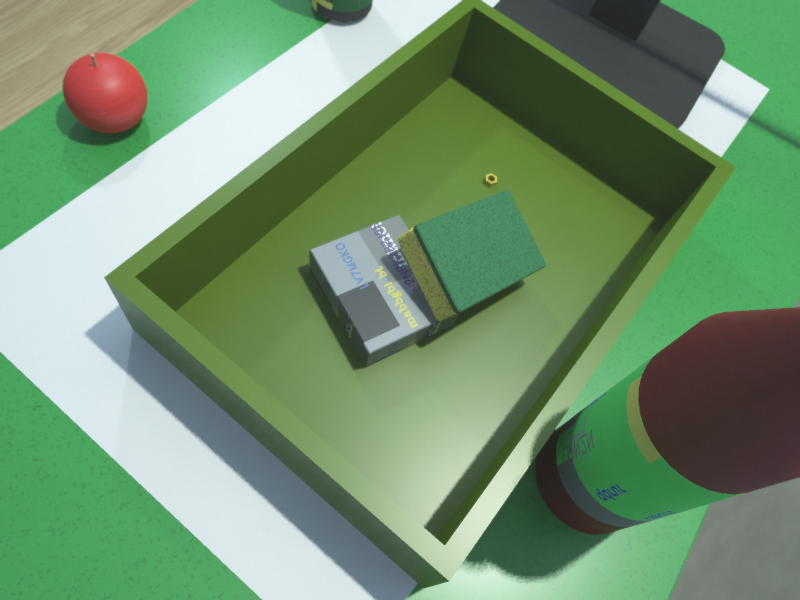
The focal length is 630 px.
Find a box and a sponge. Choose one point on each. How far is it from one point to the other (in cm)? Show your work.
Box: pixel (375, 291), depth ≈ 44.7 cm
Sponge: pixel (471, 253), depth ≈ 43.7 cm
Offset in the image plane ≈ 7.2 cm
Depth offset = 44.7 - 43.7 = 1.0 cm
Straight-line distance = √(offset in the image plane² + depth offset²) = √(7.2² + 1.0²) = 7.3 cm
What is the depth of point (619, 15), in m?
0.63
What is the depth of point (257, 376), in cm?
43.5
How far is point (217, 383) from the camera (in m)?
0.37
